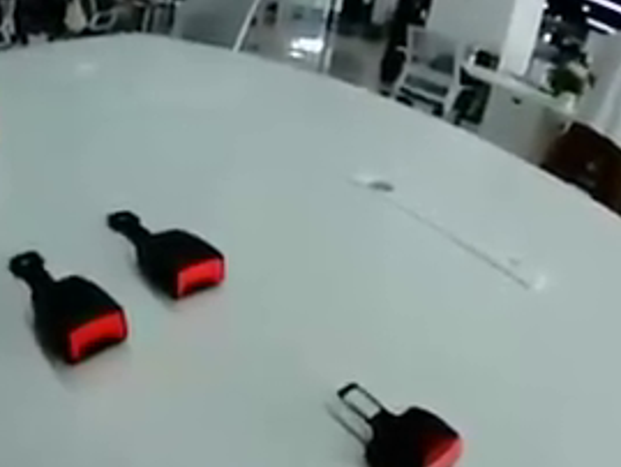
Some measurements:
**What's the depth to the spot at pixel (587, 271)? In mm, please. Number only.**
616

**depth of the spot at pixel (33, 336)
In mm, please. Number only.**
302

**How far does the spot at pixel (151, 98) lie from the point of view of this shot? In mm, please. Number only.**
899

**Tell me the depth offset from the spot at pixel (324, 285) to the spot at pixel (352, 70). In mm, please. Number only.**
4597

**The spot at pixel (262, 361) — depth? In mm, please. Number only.**
328

**What distance separates the spot at pixel (285, 442) from the camera? In mm, please. Number only.**
272

**From the spot at pixel (352, 70), how far is the spot at pixel (587, 271)? In mm, please. Number only.**
4755

